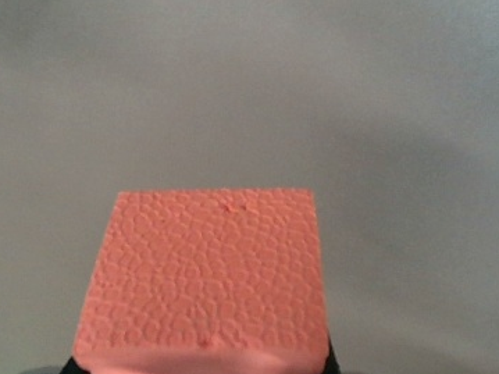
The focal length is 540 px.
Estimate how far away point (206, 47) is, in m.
0.340
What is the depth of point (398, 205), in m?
0.386
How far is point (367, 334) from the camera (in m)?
0.445
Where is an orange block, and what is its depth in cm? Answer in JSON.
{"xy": [202, 344], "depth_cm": 11.9}
